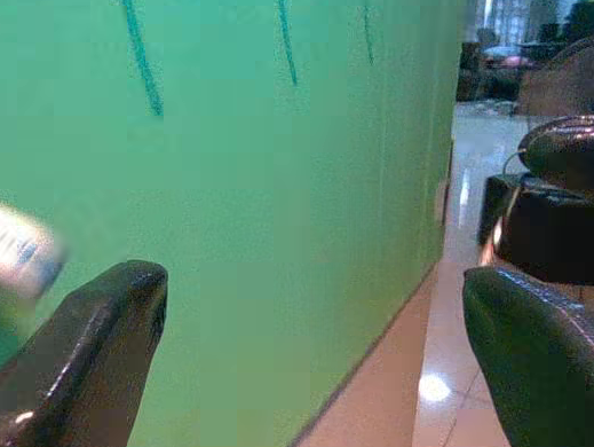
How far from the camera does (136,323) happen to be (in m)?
0.078

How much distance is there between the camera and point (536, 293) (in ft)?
0.276

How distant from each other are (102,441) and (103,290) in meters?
0.024

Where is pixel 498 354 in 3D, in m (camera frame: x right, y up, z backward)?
(0.037, -0.024, -0.087)

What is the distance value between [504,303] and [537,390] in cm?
1.7

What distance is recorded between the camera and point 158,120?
1.380 feet

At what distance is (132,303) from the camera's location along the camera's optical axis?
7.7cm

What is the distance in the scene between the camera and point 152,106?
0.412 m

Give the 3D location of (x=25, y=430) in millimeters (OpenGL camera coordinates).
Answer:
(-33, -25, -53)

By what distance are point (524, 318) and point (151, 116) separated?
1.271ft

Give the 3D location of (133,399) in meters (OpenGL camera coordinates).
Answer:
(-0.029, -0.031, -0.079)

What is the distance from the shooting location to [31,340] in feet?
0.220

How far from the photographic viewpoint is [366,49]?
0.816 metres

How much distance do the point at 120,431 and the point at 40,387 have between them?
0.069ft

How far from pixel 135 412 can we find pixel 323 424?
892 mm

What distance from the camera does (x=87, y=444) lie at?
0.203ft

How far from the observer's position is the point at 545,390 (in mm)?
74
